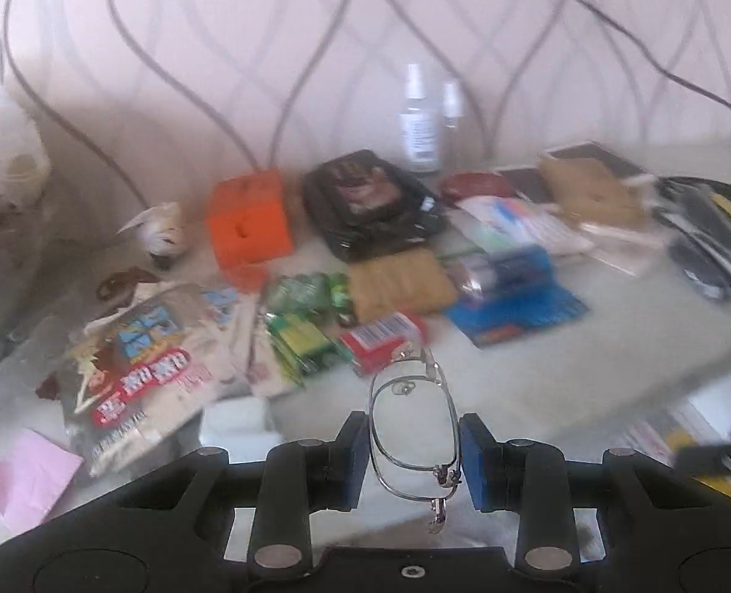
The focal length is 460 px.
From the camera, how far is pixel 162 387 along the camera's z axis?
0.239m

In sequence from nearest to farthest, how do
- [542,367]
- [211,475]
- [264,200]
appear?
[211,475]
[542,367]
[264,200]

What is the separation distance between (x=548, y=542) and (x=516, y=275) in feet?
0.744

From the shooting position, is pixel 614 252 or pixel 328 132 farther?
pixel 328 132

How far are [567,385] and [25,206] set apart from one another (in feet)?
1.288

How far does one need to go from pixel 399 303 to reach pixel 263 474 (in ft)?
0.649

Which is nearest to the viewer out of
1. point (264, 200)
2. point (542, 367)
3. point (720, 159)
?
point (542, 367)

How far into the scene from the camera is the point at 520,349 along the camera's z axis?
0.822 ft

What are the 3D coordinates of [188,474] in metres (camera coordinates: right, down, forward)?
(-0.037, 0.036, 0.085)

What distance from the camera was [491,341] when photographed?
0.840 ft

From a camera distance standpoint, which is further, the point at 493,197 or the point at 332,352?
the point at 493,197

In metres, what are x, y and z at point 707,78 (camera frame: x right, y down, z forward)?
(0.532, -0.360, 0.522)

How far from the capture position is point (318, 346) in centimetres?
25.4

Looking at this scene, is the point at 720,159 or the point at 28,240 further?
the point at 720,159

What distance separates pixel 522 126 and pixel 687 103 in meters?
0.311

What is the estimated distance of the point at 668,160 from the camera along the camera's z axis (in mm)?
511

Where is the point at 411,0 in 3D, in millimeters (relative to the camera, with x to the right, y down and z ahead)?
(41, -321, 423)

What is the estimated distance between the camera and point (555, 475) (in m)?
0.080

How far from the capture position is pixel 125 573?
52 millimetres

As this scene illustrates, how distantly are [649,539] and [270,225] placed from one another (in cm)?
35.1

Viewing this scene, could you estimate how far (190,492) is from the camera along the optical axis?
77mm

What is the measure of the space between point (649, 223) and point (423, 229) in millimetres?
199

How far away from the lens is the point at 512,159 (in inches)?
21.24
